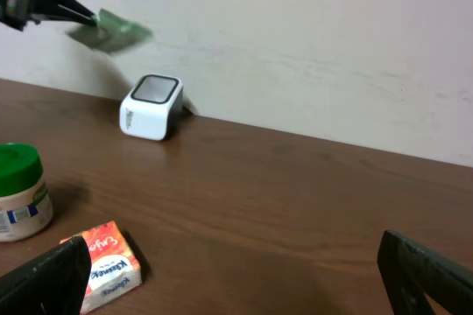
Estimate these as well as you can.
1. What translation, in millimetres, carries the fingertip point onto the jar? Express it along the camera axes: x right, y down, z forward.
(-204, -6, 159)
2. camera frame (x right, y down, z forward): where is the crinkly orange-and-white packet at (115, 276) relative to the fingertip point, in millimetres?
(-96, 66, 141)
